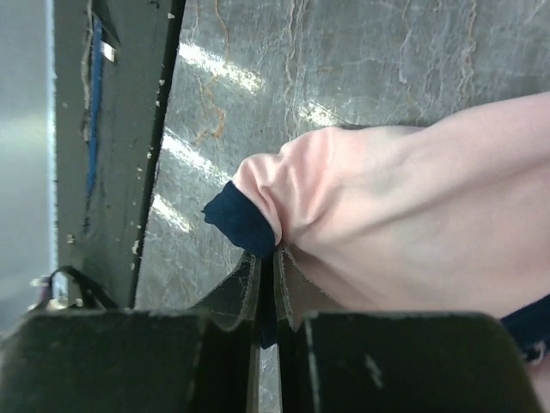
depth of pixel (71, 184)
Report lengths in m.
~0.266 metres

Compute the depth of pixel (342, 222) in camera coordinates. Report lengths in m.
~0.120 metres

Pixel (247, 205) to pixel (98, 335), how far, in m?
~0.098 metres

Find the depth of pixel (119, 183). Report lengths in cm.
~22.8 centimetres

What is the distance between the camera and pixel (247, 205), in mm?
~130 millimetres

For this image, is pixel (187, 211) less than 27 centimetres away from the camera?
yes

